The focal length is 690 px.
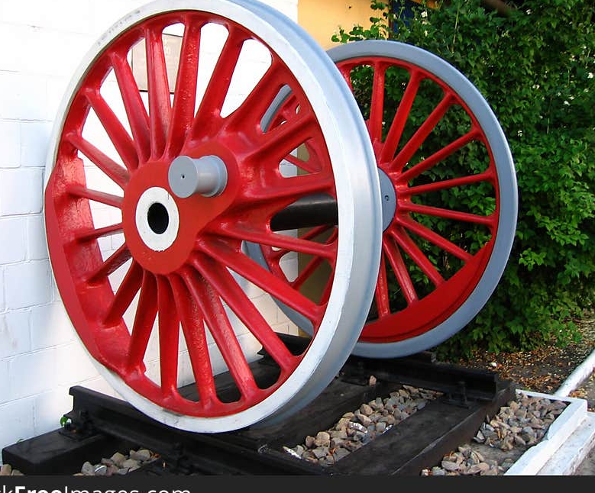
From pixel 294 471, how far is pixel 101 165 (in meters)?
1.52

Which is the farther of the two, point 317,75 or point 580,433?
point 580,433

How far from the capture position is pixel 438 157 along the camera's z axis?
12.6ft

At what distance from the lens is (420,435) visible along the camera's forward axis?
326cm

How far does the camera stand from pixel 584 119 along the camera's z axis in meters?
4.83

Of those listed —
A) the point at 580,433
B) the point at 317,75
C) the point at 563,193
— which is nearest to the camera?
the point at 317,75

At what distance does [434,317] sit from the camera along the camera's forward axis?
12.2 feet

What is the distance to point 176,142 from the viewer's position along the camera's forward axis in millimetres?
2660

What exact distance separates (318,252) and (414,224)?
167 cm

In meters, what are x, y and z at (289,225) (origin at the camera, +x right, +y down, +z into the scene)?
(-0.04, -0.10, 3.17)

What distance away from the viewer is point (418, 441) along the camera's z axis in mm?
3188

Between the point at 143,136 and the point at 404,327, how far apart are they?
180 cm

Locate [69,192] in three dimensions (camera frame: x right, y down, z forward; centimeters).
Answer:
(-105, -25, 313)

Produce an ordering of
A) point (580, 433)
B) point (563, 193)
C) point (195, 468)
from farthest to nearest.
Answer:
point (563, 193) → point (580, 433) → point (195, 468)

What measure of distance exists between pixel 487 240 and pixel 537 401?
3.69ft

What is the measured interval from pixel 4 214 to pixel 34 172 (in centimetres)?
25

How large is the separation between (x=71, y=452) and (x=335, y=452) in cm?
122

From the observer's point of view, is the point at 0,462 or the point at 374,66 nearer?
the point at 0,462

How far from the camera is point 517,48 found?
15.3 feet

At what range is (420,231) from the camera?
3864 mm

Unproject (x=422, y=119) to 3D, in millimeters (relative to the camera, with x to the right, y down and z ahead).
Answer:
(797, -810, 4396)

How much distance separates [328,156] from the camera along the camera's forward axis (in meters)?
2.28
